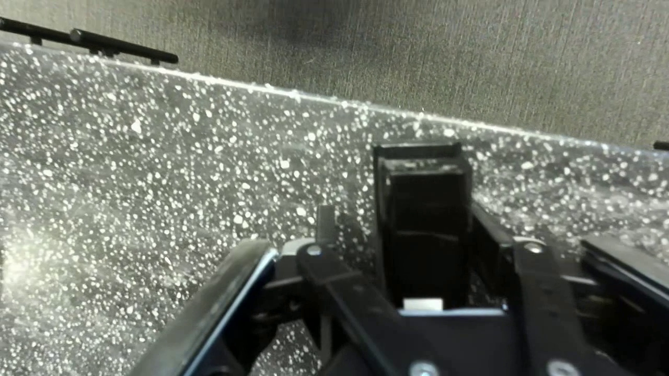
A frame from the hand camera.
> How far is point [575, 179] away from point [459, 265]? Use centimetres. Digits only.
7
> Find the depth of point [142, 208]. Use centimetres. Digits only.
20
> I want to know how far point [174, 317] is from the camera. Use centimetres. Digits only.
9
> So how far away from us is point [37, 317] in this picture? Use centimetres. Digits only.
22
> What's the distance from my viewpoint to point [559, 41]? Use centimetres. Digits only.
92
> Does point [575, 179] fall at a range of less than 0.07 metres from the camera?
no
